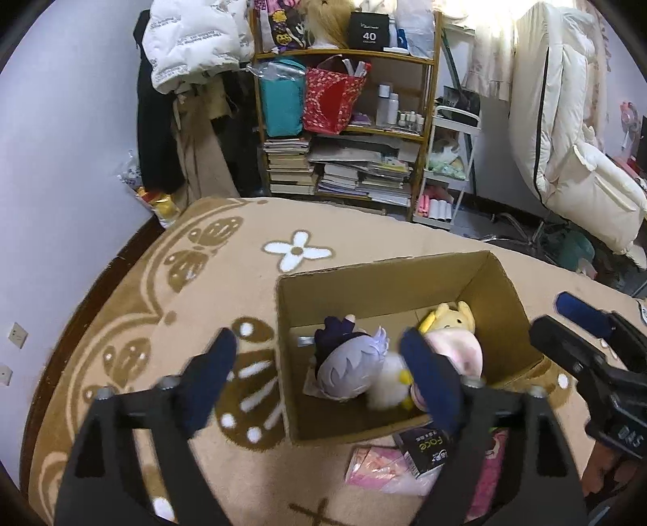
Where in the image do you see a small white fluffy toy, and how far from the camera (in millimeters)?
(386,384), 207 millimeters

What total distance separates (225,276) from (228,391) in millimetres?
176

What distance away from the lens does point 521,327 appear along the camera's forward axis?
19.2cm

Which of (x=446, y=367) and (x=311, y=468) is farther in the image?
(x=311, y=468)

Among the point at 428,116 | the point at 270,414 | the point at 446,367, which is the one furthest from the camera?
the point at 428,116

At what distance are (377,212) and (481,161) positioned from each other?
655 mm

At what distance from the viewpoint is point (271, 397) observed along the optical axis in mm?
245

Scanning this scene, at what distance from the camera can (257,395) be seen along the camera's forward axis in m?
0.24

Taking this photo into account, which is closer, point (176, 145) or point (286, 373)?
point (286, 373)

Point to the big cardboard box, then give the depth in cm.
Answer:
(387, 283), 25.1 cm

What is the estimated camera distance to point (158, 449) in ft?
0.13

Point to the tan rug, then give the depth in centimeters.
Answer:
(121, 306), 32.8 centimeters

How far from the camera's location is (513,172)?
986 mm

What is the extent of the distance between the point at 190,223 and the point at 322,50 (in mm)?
757

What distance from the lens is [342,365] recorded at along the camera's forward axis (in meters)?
0.20

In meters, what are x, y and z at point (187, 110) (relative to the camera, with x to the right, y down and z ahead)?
(-0.513, -0.595, 0.729)

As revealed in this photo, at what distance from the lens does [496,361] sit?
0.23 metres

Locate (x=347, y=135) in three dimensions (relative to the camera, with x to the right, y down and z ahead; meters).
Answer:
(0.113, -0.528, 0.929)

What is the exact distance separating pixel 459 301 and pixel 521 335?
0.10 m

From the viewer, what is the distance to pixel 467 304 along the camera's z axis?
10.92 inches
